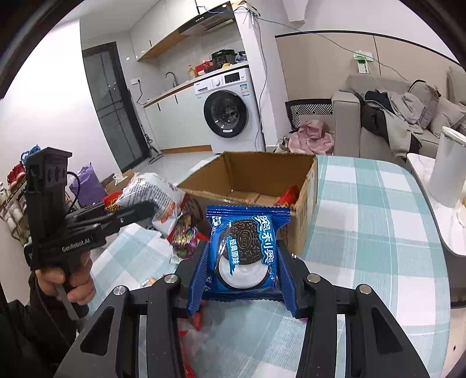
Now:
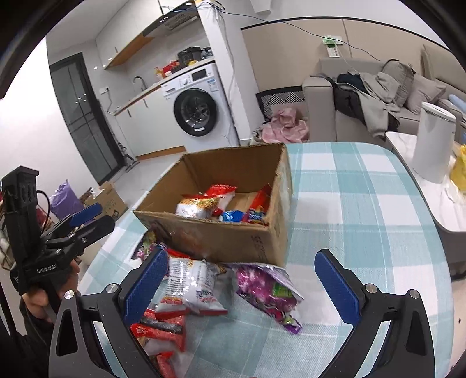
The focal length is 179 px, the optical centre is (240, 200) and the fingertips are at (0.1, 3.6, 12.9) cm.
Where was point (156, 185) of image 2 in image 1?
[193, 176]
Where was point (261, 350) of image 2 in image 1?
[273, 336]
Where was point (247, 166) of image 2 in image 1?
[280, 170]
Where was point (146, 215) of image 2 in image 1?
[194, 195]
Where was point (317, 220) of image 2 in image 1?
[335, 226]
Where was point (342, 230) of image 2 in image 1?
[357, 237]
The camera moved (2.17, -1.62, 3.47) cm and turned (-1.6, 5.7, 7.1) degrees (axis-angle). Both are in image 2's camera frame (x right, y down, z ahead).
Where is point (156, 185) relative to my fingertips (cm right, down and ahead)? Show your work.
Same point in image 1: (193, 176)
Lens distortion: too large to triangulate
Depth ≈ 32.1 cm
Right of the camera ≈ -16.4 cm
Down from the camera ≈ -2.9 cm
Offset = (right, down, depth) - fingertips = (-16.4, -2.9, 32.1) - (0.1, 3.6, 12.9) = (-16.5, -6.5, 19.2) cm
Would closing now pinch that exact spot? no
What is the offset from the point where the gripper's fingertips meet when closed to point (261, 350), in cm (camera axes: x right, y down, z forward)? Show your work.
Same point in image 1: (273, 336)
Lens distortion: too large to triangulate
Depth ≈ 17.1 cm
Right of the camera ≈ 2.7 cm
Down from the camera ≈ 19.6 cm
Offset = (right, down, depth) - fingertips = (2.7, 19.6, 17.1) - (0.1, 3.6, 12.9) = (2.6, 16.0, 4.2) cm
Would closing now pinch that exact spot? no
